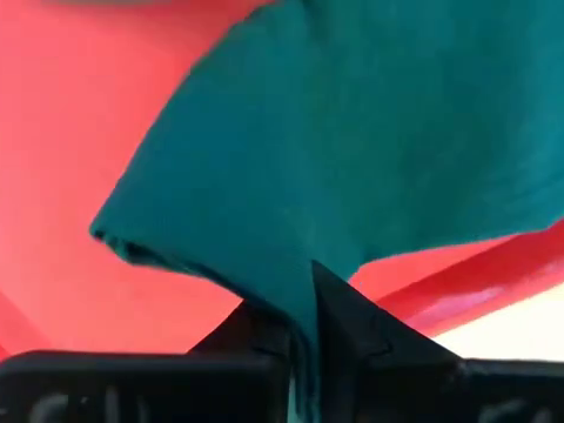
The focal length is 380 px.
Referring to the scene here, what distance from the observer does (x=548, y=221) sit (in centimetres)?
19.4

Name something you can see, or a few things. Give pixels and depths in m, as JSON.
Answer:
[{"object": "dark green cloth", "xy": [387, 129], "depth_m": 0.162}]

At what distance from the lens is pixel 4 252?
0.582ft

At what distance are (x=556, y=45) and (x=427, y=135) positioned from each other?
5.5 centimetres

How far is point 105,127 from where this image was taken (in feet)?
0.526

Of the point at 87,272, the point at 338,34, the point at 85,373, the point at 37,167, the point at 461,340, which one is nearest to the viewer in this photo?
the point at 85,373

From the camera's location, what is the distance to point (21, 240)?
0.577 feet

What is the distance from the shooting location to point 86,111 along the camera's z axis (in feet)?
0.515

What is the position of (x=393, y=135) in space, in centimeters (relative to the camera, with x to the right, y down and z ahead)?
(4.6, -3.2, 16.3)

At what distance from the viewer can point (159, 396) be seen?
0.115ft

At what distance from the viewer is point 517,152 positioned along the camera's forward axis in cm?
17.4

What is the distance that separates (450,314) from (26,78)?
0.229 meters

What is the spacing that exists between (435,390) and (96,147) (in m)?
0.165

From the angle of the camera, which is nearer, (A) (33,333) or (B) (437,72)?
(B) (437,72)

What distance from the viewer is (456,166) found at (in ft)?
0.573

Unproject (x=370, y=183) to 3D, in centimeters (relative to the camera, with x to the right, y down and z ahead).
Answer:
(3.8, -1.2, 17.0)

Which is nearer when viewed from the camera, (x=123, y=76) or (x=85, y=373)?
(x=85, y=373)
